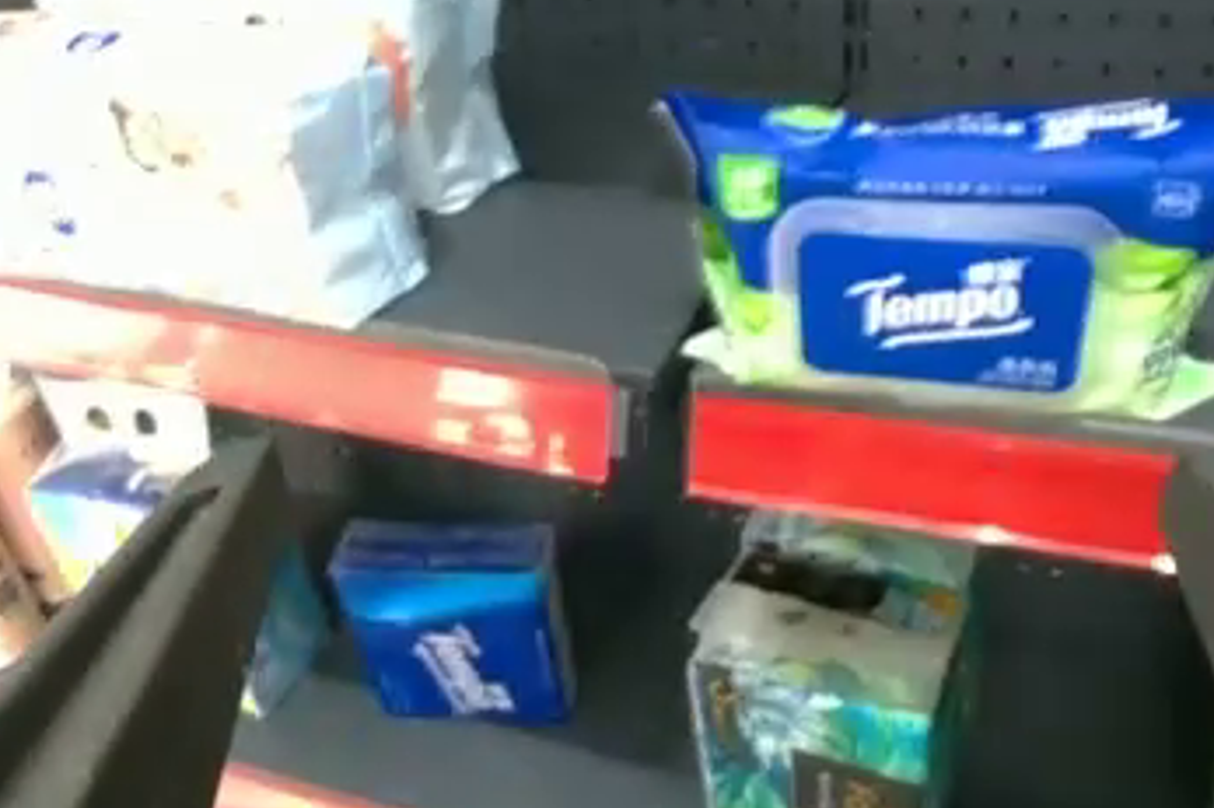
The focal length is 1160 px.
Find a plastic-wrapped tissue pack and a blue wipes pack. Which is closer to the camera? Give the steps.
Plastic-wrapped tissue pack: pixel (162, 152), depth ≈ 48.6 cm
Blue wipes pack: pixel (953, 253), depth ≈ 38.2 cm
Compare the depths: 38.2 < 48.6
Closer: blue wipes pack
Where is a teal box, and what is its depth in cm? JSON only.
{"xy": [830, 662], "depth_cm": 61.4}
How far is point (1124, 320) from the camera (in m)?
0.378
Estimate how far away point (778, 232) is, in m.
0.405
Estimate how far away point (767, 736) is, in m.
0.658
